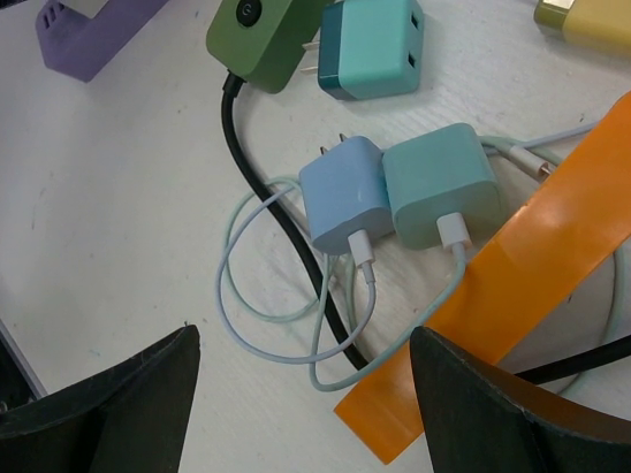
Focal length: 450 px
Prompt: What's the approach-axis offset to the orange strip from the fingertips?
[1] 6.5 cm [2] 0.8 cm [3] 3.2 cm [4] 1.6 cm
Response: 3

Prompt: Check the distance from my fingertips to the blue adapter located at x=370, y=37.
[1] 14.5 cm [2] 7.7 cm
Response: 1

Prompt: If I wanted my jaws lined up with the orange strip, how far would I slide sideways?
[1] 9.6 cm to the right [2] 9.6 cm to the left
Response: 1

